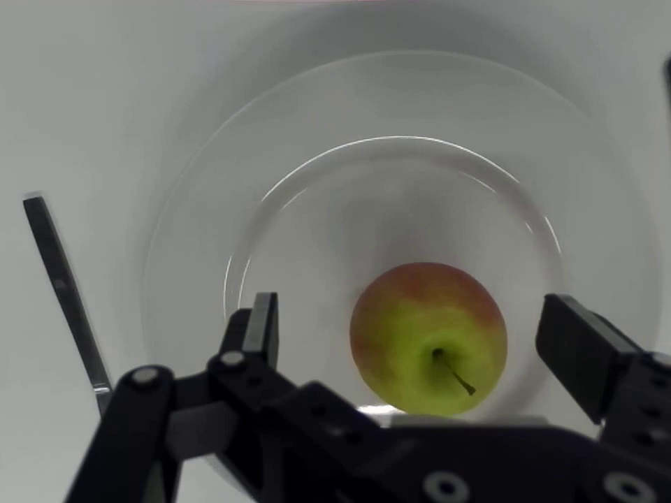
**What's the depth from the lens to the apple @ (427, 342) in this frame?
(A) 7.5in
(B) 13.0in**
A

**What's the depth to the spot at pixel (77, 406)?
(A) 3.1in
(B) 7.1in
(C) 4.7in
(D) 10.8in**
D

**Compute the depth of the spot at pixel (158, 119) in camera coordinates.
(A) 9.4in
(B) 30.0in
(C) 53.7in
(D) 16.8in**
A

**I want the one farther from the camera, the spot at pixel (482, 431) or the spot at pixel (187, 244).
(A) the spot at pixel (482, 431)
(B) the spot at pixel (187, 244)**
B

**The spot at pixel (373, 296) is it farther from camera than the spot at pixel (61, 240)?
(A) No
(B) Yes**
A

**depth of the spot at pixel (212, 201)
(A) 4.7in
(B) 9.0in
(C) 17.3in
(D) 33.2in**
B

